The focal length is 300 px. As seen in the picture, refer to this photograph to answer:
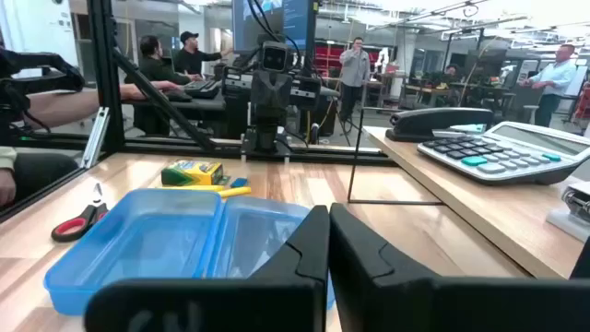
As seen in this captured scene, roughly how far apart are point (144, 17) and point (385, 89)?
3.354 metres

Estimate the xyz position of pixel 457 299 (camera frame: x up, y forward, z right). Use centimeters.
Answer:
(-1.5, 3.4, 1.9)

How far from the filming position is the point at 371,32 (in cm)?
423.1

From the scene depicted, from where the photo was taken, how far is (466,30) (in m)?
4.048

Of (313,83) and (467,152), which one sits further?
(313,83)

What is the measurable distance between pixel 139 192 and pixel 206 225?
0.113 meters

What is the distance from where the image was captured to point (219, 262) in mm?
361

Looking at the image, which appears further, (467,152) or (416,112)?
(416,112)

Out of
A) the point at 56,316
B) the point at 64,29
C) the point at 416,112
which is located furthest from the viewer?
the point at 64,29

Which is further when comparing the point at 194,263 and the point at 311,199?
the point at 311,199

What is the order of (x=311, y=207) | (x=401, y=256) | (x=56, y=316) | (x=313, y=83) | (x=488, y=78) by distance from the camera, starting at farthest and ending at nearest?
(x=488, y=78), (x=313, y=83), (x=311, y=207), (x=56, y=316), (x=401, y=256)

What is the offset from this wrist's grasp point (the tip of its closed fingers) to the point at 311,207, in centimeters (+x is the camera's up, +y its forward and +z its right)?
(-5.0, 42.3, 1.8)

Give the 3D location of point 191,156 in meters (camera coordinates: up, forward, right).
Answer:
(0.030, 0.722, -0.250)

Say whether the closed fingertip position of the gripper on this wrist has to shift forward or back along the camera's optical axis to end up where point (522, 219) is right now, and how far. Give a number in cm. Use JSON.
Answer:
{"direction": "forward", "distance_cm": 13.4}

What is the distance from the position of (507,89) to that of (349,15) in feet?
7.698

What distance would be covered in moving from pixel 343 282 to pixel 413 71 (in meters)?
4.715

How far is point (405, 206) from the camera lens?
22.16 inches

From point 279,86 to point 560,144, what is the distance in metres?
0.410

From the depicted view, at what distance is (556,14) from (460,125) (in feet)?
15.697

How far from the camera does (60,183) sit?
526 mm

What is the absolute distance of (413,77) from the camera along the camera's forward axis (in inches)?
167.61

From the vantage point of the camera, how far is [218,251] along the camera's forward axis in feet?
1.226

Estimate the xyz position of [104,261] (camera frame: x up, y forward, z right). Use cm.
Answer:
(-10.8, 34.5, -22.1)

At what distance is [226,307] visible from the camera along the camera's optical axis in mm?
35

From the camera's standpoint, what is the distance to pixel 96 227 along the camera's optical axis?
13.76 inches

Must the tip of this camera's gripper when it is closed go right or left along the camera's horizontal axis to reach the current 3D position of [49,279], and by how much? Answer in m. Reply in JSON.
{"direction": "left", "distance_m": 0.231}

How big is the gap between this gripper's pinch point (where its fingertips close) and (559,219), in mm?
229
